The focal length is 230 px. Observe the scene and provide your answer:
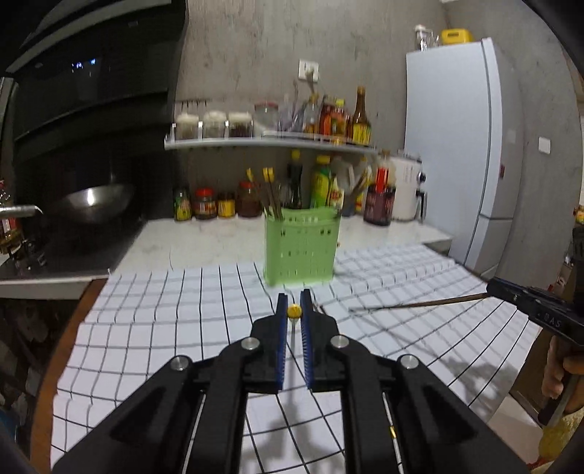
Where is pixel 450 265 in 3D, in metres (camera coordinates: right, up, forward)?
(0.453, -0.056, 0.526)

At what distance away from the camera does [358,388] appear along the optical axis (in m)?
0.053

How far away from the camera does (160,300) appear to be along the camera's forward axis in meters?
0.343

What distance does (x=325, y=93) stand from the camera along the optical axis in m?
0.779

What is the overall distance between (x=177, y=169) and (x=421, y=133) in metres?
1.085

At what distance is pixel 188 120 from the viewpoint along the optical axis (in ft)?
1.912

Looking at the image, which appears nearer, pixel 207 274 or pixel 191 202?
pixel 207 274

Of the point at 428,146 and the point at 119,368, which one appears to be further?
the point at 428,146

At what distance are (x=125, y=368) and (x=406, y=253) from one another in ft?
2.275

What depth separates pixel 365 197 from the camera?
0.890 meters

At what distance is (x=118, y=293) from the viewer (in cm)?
34.1

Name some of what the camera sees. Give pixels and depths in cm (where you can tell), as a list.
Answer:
- gold-capped chopstick (294, 310)
- grid-patterned cloth (153, 320): 29.2 cm
- green utensil holder (300, 245): 40.2 cm

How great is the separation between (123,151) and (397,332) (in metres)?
0.951

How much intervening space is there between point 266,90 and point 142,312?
2.719 feet

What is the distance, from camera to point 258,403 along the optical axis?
0.201 m

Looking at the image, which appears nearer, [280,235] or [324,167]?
[280,235]

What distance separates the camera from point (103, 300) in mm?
308

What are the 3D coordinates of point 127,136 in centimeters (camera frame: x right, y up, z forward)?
(-58.3, 38.8, 57.2)
